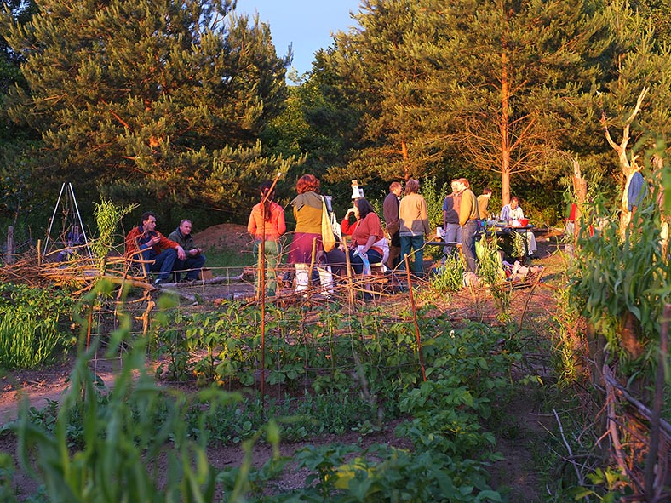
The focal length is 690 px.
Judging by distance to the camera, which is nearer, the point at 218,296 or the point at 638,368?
the point at 638,368

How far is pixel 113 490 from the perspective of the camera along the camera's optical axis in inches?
45.5

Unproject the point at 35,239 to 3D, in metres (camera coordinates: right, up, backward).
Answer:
(-6.98, 0.28, -15.86)

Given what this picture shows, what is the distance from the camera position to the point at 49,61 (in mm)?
16373

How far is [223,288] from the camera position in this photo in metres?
9.82

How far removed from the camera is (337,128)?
885 inches

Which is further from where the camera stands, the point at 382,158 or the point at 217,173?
the point at 382,158

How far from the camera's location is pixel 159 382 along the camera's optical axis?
4.52 m

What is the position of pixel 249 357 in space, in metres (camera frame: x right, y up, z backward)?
(-0.56, -0.69, -4.46)

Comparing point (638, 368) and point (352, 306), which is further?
point (352, 306)

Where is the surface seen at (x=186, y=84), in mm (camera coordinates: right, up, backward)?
(-3744, 4205, -17223)

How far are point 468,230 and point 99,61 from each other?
1115cm

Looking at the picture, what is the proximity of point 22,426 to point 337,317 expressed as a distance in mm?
3487

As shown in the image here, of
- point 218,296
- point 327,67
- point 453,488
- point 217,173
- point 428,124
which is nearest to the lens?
point 453,488

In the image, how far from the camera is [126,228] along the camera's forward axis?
67.1 feet

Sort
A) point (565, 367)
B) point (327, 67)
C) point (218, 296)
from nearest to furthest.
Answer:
point (565, 367)
point (218, 296)
point (327, 67)

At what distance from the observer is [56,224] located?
17.4 m

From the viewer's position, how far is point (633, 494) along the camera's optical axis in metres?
2.05

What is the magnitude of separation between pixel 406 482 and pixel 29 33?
59.5 feet

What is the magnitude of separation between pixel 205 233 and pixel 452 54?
8.29m

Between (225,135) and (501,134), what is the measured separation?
24.8 ft

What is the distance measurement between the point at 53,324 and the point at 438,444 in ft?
13.2

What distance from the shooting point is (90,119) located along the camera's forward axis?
16.4 meters
